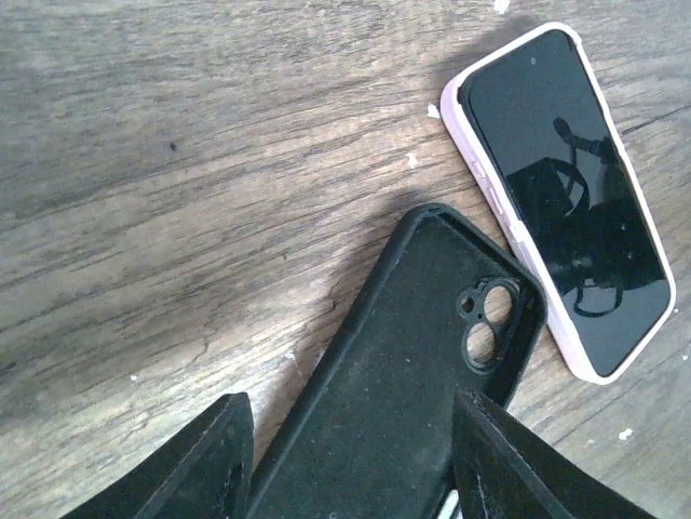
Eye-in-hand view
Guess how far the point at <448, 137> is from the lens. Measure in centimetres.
17.1
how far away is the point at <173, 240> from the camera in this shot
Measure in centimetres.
13.0
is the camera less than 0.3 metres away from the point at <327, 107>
yes
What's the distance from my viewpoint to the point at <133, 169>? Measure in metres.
0.126
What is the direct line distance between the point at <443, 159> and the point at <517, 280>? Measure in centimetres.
6.0
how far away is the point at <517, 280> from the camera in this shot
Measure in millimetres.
178
